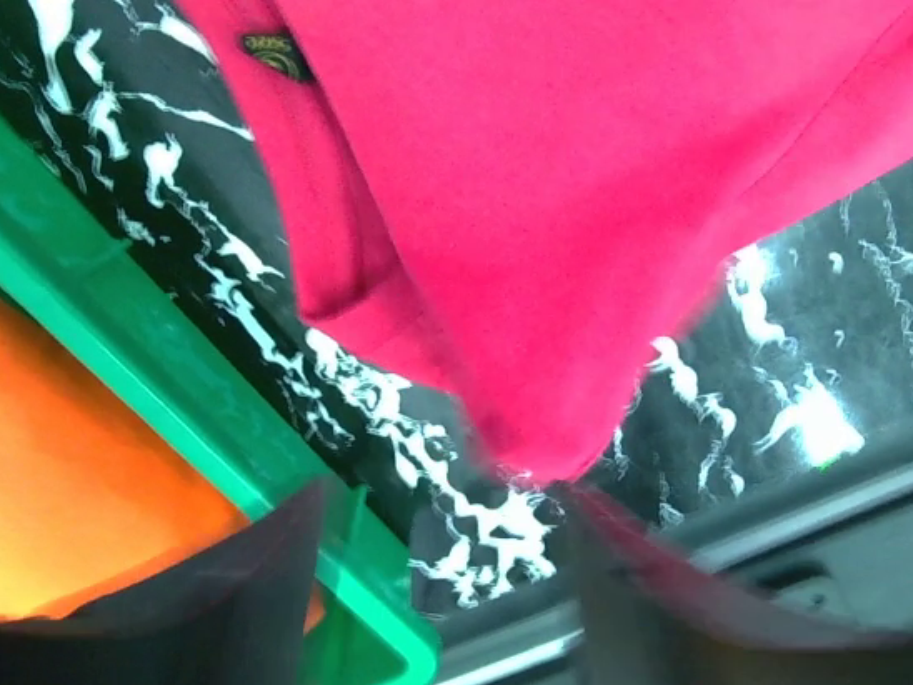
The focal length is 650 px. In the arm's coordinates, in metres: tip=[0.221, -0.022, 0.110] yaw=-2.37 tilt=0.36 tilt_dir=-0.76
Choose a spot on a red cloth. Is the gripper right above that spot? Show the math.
Red cloth: pixel (518, 184)
Where the gripper would land: (451, 347)
Offset right in the image ~ 0.020 m
Offset up in the image ~ 0.053 m
Image right, in the arm's axes = (cos(yaw), sin(yaw)) = (cos(-2.37), sin(-2.37)) = (-0.717, -0.697)
Image up, in the arm's axes = (-sin(yaw), cos(yaw)) = (0.697, -0.717)
Move = offset right * image right + offset up * image up = 0.020 * (-0.717, -0.697) + 0.053 * (0.697, -0.717) = (0.023, -0.052) m
Target = tip + move = (0.221, -0.022) + (0.023, -0.052) = (0.244, -0.074) m
Length of the move = sqrt(0.023**2 + (-0.052)**2) = 0.057 m
Lined up (within 0.02 m)? 0.057 >= 0.02, so no
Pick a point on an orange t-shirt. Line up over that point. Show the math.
Orange t-shirt: pixel (55, 500)
Where the gripper would land: (451, 347)
Offset right in the image ~ -0.126 m
Offset up in the image ~ -0.041 m
Image right, in the arm's axes = (cos(yaw), sin(yaw)) = (cos(-2.37), sin(-2.37)) = (-0.717, -0.697)
Image up, in the arm's axes = (-sin(yaw), cos(yaw)) = (0.697, -0.717)
Move = offset right * image right + offset up * image up = -0.126 * (-0.717, -0.697) + (-0.041) * (0.697, -0.717) = (0.062, 0.117) m
Target = tip + move = (0.221, -0.022) + (0.062, 0.117) = (0.283, 0.095) m
Length of the move = sqrt(0.062**2 + 0.117**2) = 0.132 m
Lined up already (within 0.02 m)? 0.132 >= 0.02, so no
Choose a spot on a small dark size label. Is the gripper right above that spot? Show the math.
Small dark size label: pixel (274, 49)
Where the gripper would land: (451, 347)
Offset right in the image ~ -0.051 m
Offset up in the image ~ 0.088 m
Image right, in the arm's axes = (cos(yaw), sin(yaw)) = (cos(-2.37), sin(-2.37)) = (-0.717, -0.697)
Image up, in the arm's axes = (-sin(yaw), cos(yaw)) = (0.697, -0.717)
Move = offset right * image right + offset up * image up = -0.051 * (-0.717, -0.697) + 0.088 * (0.697, -0.717) = (0.098, -0.028) m
Target = tip + move = (0.221, -0.022) + (0.098, -0.028) = (0.319, -0.050) m
Length of the move = sqrt(0.098**2 + (-0.028)**2) = 0.102 m
Lined up (within 0.02 m)? 0.102 >= 0.02, so no
